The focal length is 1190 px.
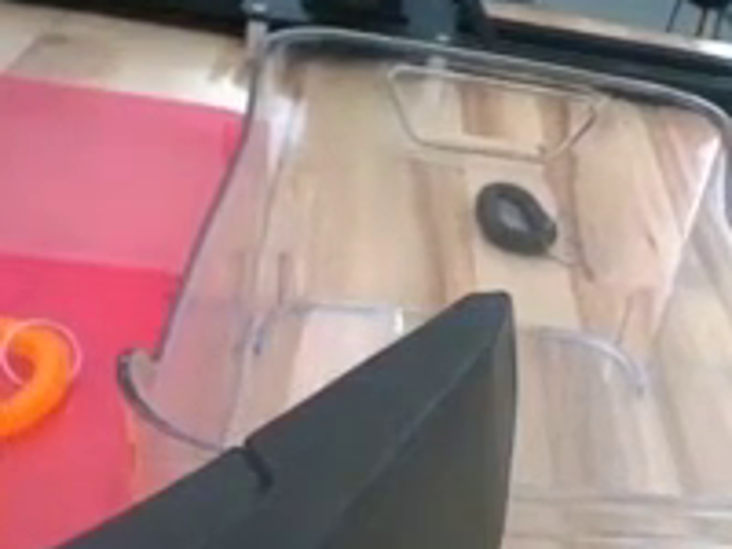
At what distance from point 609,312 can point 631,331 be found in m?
0.015

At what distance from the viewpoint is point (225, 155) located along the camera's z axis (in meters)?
0.463

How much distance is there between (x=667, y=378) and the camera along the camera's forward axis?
453mm

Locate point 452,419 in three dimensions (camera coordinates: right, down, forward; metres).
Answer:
(0.006, 0.010, 0.085)

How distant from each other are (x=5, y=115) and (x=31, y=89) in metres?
0.013

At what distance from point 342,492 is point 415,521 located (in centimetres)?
1.0

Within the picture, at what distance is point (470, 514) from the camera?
3.60 inches

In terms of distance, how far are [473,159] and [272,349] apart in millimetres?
220

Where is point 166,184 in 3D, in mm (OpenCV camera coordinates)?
(-70, -34, 471)

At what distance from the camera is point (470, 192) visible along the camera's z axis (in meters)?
0.593

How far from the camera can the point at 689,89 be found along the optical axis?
0.761 meters

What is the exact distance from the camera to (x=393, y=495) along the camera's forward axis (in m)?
0.075

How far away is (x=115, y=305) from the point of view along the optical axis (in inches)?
18.22

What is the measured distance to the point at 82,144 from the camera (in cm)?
46.7

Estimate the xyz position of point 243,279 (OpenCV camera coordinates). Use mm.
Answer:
(-34, 1, 381)

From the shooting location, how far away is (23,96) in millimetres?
460
